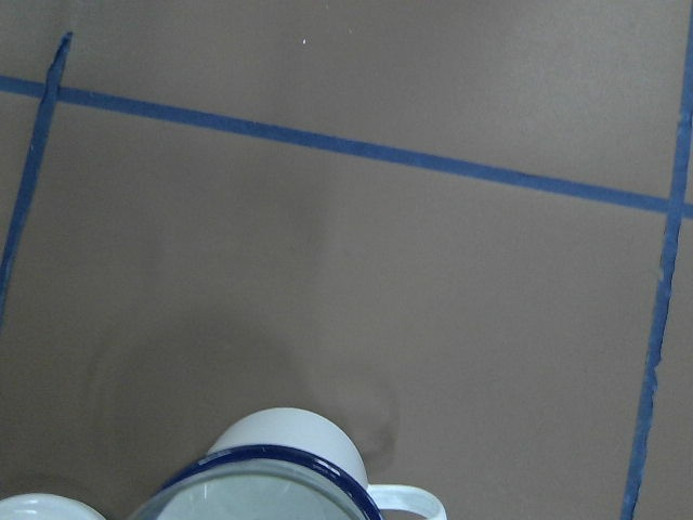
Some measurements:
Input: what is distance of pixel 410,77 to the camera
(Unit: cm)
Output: Roughly 32.1 cm from the viewpoint.
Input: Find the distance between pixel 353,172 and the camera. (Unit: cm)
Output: Around 31.7 cm.
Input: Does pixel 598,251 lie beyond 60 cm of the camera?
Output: No
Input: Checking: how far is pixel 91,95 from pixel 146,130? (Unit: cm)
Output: Roughly 4.1 cm.
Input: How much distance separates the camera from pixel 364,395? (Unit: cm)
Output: Approximately 31.0 cm.
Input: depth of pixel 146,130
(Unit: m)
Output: It's about 0.315 m away.
